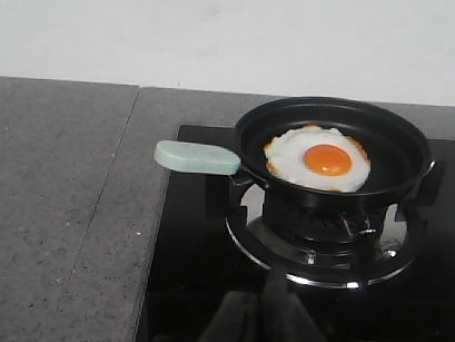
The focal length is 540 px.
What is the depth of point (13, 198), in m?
0.505
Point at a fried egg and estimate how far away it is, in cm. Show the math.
Position in the image: (312, 156)
Endpoints: (264, 148), (369, 166)
Size in pixels = sqrt((369 - 264)^2 + (166 - 148)^2) = 107 px
Actual size: about 9.0 cm
Depth = focal length * actual size / size in pixels = 540 * 9.0 / 107 = 45.4 cm
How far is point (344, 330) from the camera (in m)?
0.403
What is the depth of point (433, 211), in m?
0.533
